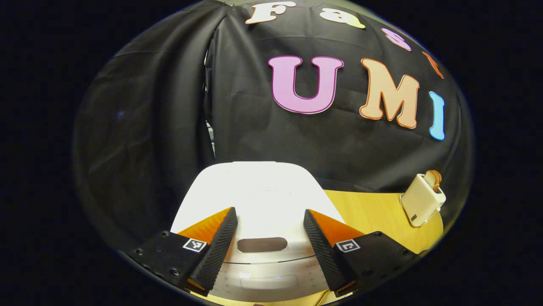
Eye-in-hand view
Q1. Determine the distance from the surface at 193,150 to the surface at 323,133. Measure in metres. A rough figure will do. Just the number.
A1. 0.46

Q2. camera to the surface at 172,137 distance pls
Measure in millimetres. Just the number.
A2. 356

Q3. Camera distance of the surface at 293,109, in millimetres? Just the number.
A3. 402

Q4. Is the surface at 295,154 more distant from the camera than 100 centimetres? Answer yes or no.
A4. no

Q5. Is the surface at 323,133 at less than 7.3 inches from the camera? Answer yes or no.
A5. no

